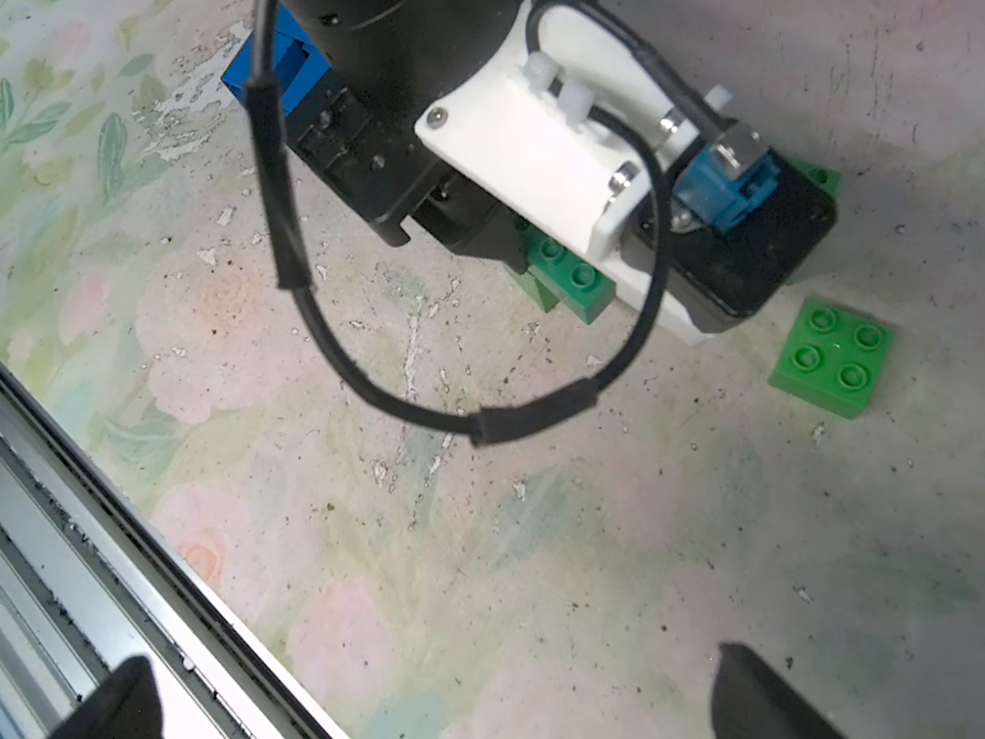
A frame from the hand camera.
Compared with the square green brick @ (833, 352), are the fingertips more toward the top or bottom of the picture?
bottom
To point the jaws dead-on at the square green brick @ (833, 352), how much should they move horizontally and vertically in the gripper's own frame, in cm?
15.6 cm right, 4.0 cm down
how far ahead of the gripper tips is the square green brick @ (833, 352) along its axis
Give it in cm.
15.4 cm
